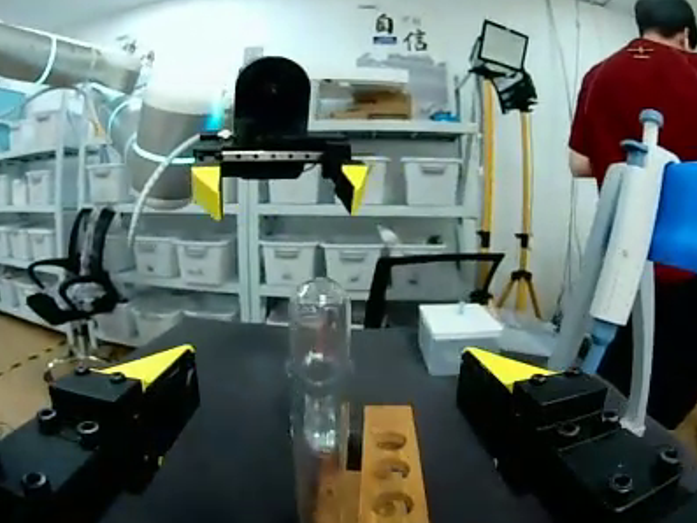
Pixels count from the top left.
Prompt: Is the surface at (208, 118) further away from the camera than the surface at (355, 27)? Reply YES or NO.
Response: NO

Prompt: distance from camera to the surface at (276, 207)? Tell me briefly.
Response: Depth: 5.9 feet.

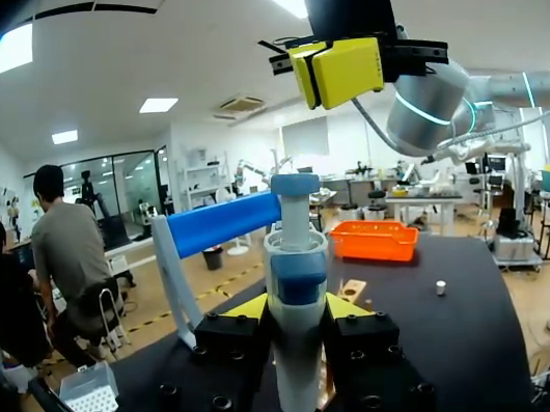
Prompt: Is the surface at (372, 138) further away from the camera than the surface at (142, 73)? Reply YES or NO.
Response: YES

Prompt: distance from camera to the surface at (128, 106)? Tell me briefly.
Response: Depth: 9.1 feet.

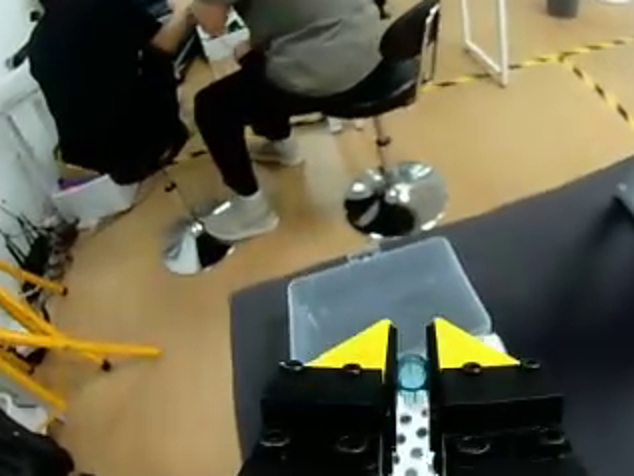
Prompt: Is the surface at (231, 433) further away from the camera than the surface at (629, 187)? Reply YES or NO.
Response: YES

Prompt: distance from camera to the surface at (163, 471)? Tell me briefly.
Response: Depth: 3.6 feet.

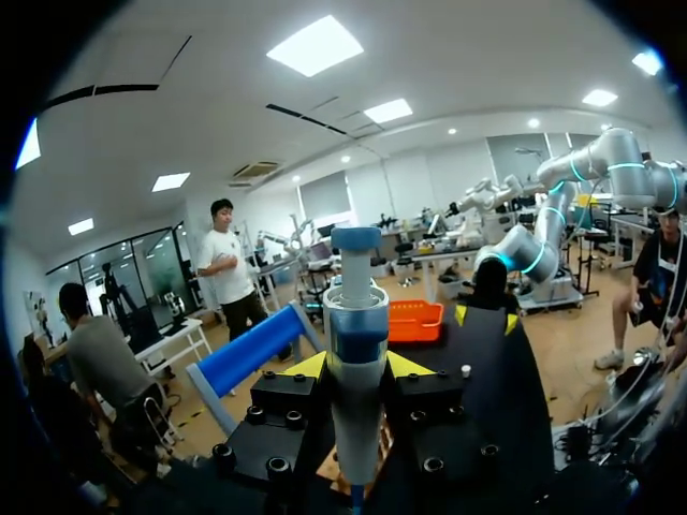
Prompt: Is the pipette near (356, 354) further away from the camera than the surface at (443, 288)? Reply YES or NO.
Response: NO

Prompt: distance from camera to the surface at (250, 271)? Tell me briefly.
Response: Depth: 9.5 feet.

